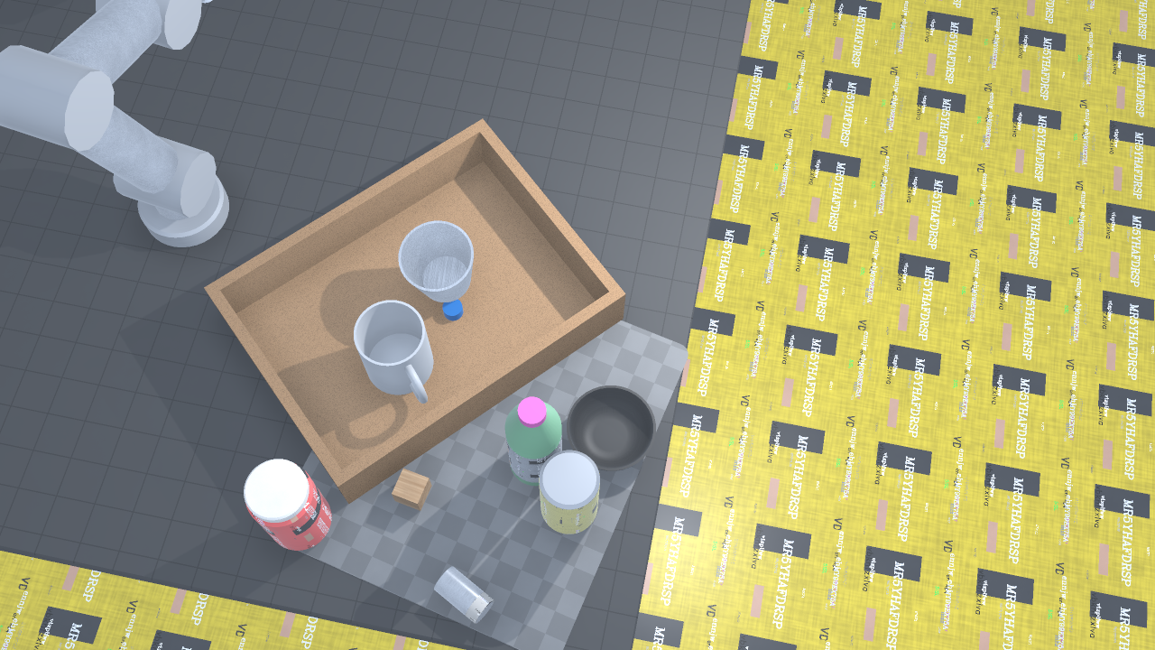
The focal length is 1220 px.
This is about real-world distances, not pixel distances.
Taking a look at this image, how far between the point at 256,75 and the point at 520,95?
35.8 centimetres

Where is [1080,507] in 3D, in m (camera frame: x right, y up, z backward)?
(0.893, -0.324, -2.171)

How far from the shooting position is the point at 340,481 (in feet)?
4.458

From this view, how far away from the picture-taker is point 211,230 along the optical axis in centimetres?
154.5

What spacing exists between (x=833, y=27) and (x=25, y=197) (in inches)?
65.30

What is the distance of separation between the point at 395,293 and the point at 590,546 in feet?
1.308

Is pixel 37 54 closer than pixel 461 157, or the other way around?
pixel 37 54

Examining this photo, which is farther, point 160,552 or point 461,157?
point 461,157

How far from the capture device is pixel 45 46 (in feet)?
5.484

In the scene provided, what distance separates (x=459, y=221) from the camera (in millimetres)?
1568

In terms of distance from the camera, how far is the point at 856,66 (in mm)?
2532

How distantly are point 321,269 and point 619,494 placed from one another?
470 millimetres

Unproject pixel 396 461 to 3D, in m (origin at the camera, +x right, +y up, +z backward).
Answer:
(-0.209, -0.158, -1.412)

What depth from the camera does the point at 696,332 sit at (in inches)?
90.39

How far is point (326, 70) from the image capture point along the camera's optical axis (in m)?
1.660

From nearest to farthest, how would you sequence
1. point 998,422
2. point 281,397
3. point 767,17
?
point 281,397 < point 998,422 < point 767,17

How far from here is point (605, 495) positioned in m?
1.432
